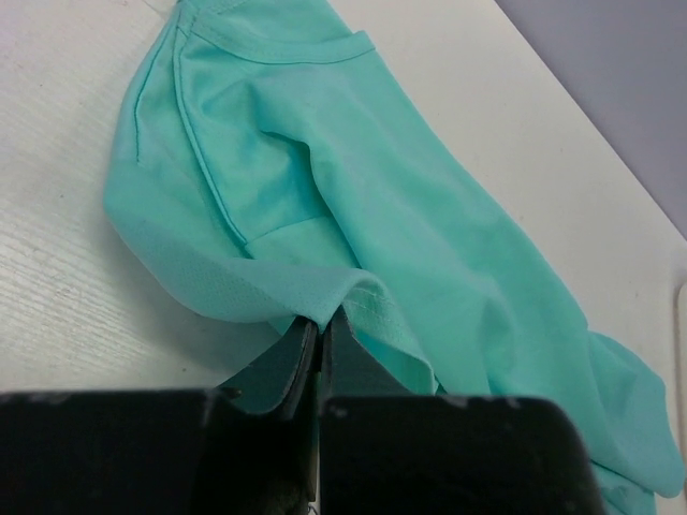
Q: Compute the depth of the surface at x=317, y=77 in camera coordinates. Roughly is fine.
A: around 0.26m
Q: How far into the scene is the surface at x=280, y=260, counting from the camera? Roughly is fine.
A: around 0.23m
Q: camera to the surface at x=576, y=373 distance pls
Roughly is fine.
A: around 0.32m
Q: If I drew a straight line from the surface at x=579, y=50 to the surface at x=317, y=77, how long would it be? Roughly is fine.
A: around 0.36m
